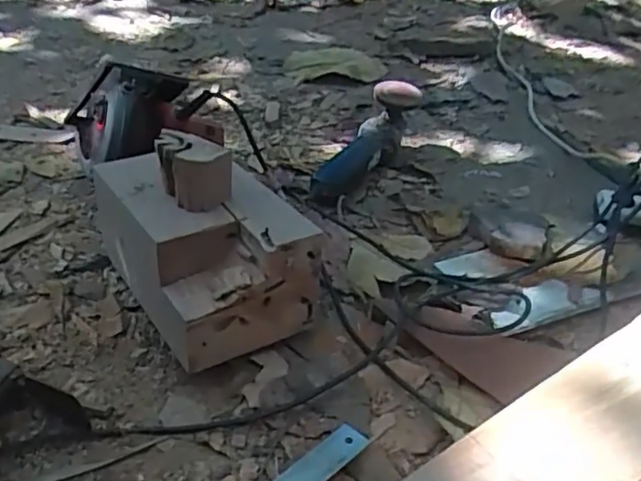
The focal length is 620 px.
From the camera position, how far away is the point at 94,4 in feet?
5.423

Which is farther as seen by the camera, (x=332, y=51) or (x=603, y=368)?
(x=332, y=51)

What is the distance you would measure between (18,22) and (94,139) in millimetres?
835

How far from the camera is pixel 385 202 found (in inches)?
39.71

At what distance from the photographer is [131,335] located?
731 millimetres

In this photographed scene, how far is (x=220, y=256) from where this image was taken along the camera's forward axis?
0.691 metres

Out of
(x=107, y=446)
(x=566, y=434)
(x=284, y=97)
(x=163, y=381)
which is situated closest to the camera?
(x=566, y=434)

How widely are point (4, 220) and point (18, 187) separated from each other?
0.284ft

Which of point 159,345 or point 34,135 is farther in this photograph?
point 34,135

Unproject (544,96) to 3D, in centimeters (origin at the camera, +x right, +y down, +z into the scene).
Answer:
(47.7, -30.8, 135.8)

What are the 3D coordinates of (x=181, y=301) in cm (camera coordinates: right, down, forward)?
(-14.7, 6.5, 64.7)

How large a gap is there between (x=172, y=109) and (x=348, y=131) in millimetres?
383

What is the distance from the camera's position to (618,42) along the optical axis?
63.54 inches

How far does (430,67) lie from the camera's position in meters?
1.427

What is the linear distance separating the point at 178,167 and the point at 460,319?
370 millimetres

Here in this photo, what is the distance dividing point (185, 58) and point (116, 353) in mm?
885

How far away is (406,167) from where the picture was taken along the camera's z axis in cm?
107.1

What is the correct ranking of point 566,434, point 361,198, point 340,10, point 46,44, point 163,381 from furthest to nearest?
point 340,10 > point 46,44 > point 361,198 > point 163,381 > point 566,434

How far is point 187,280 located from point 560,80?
1092 millimetres

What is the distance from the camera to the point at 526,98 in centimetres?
133.4

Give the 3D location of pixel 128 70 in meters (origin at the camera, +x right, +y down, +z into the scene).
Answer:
(-0.276, -0.244, 0.875)

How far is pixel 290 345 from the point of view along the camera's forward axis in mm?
740
